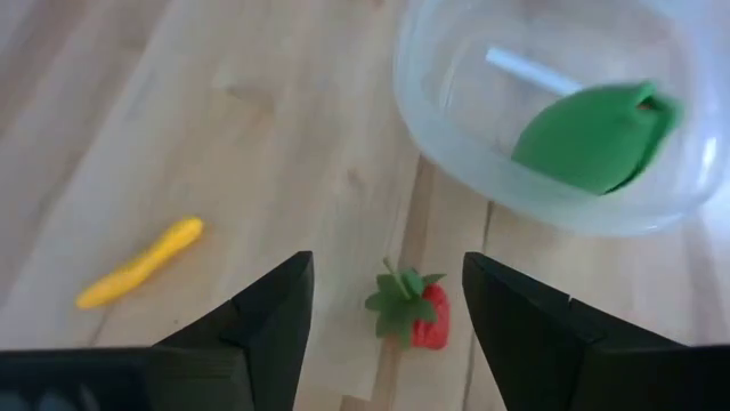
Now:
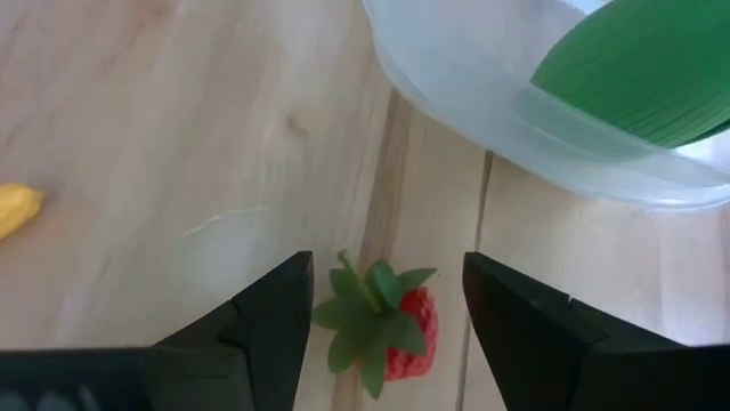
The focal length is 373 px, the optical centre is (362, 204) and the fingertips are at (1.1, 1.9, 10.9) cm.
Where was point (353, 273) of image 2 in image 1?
[393, 274]
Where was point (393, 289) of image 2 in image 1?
[418, 285]
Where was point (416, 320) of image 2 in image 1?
[434, 306]
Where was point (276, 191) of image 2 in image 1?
[343, 222]
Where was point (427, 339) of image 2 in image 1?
[441, 321]
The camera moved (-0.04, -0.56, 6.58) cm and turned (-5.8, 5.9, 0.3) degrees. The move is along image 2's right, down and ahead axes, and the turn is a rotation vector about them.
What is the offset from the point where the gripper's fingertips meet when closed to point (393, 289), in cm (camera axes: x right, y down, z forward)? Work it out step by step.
Match in image 1: (418, 285)
Lens distortion: small
Corrected for the turn = (418, 285) rotated by (5.8, -5.9, -0.3) degrees = (379, 245)
Shift in y = 245 - 289 = -44 px
Pixels from centre = 245 - 204 = 41 px
Depth = (focal length * move down - pixels from centre * move ahead) / shift = (373 * (-0.56) - 41 * 6.58) / (-44) = (-208.88 - 269.78) / (-44) = -478.66 / (-44) = 10.9 cm
Right of the camera = (x - centre x) * depth / focal length = (393 - 362) * 10.9 / 373 = 0.9 cm
Down from the camera = (y - centre y) * depth / focal length = (289 - 204) * 10.9 / 373 = 2.5 cm
Offset = (right, down, depth) - fingertips = (0.9, 2.5, 10.9) - (1.1, 1.9, 10.9) = (-0.2, 0.6, 0.0) cm
Between the fingers? yes
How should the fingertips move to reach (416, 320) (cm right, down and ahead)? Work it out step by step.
Match in image 1: (434, 306)
Lens distortion: small
Corrected for the turn = (434, 306) rotated by (5.8, -5.9, -0.3) degrees = (394, 265)
Shift in y = 265 - 320 = -55 px
Pixels from centre = 265 - 204 = 61 px
Depth = (focal length * move down - pixels from centre * move ahead) / shift = (373 * (-0.56) - 61 * 6.58) / (-55) = (-208.88 - 401.38) / (-55) = -610.26 / (-55) = 11.1 cm
Right of the camera = (x - centre x) * depth / focal length = (416 - 362) * 11.1 / 373 = 1.6 cm
Down from the camera = (y - centre y) * depth / focal length = (320 - 204) * 11.1 / 373 = 3.5 cm
Offset = (right, down, depth) - fingertips = (1.6, 3.5, 11.1) - (1.1, 1.9, 10.9) = (0.5, 1.6, 0.2) cm
Between the fingers? maybe
